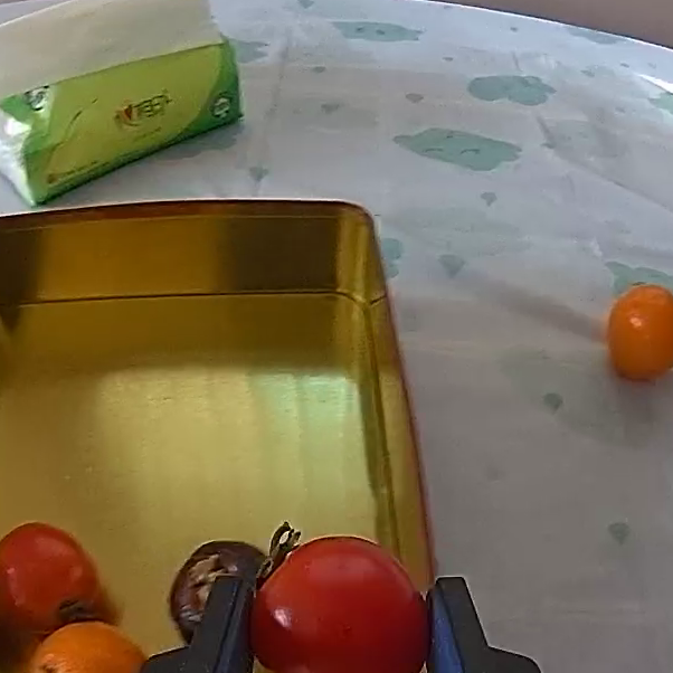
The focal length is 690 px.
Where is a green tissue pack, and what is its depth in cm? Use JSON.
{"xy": [94, 82], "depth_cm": 29.7}
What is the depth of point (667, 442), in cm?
25.1
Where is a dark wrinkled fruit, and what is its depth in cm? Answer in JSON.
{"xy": [224, 557], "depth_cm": 19.1}
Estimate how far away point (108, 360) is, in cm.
25.8
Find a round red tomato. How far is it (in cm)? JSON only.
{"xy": [335, 617], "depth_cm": 10.8}
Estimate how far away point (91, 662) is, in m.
0.158
